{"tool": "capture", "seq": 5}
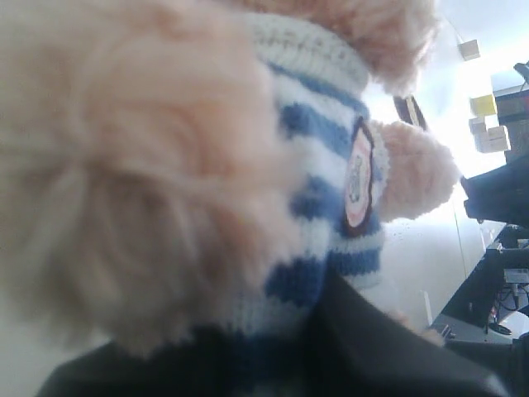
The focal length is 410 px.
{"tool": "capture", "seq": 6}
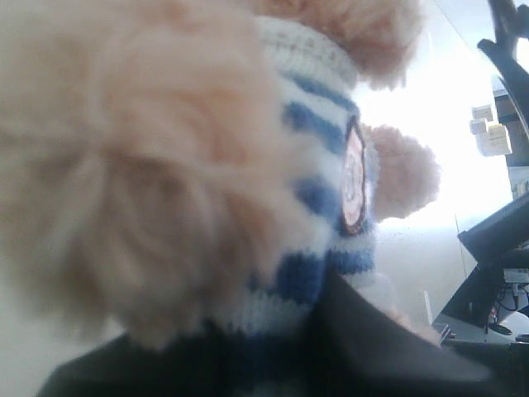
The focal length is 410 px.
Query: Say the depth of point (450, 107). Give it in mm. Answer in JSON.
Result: {"value_mm": 1078}
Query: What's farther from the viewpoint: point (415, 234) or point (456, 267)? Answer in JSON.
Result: {"value": "point (456, 267)"}
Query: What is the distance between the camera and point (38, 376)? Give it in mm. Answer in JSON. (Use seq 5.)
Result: {"value_mm": 183}
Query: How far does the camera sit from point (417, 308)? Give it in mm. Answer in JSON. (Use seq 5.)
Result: {"value_mm": 576}
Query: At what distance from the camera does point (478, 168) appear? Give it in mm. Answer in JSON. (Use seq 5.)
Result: {"value_mm": 1117}
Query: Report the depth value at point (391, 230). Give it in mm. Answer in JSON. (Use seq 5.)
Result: {"value_mm": 549}
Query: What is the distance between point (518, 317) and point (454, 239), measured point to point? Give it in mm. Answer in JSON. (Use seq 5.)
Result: {"value_mm": 424}
